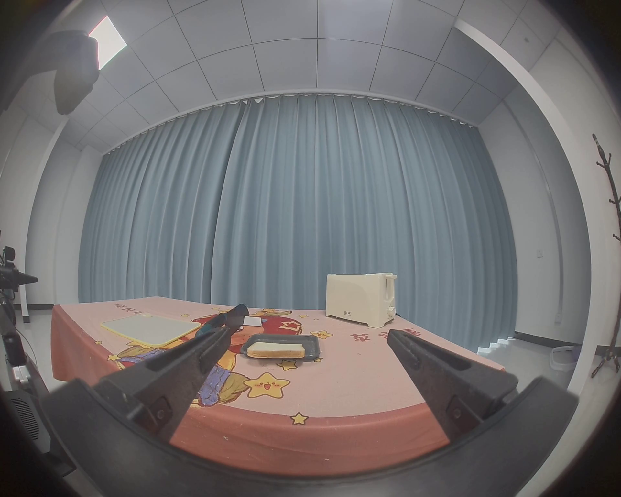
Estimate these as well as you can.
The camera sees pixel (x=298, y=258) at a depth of 1.23 meters.
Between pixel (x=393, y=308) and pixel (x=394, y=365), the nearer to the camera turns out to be pixel (x=394, y=365).
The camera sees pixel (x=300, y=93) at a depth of 1.50 meters.
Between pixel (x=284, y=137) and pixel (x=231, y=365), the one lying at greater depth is pixel (x=284, y=137).
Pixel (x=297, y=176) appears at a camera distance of 1.34 meters.
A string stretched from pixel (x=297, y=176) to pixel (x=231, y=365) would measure 1.36 meters.
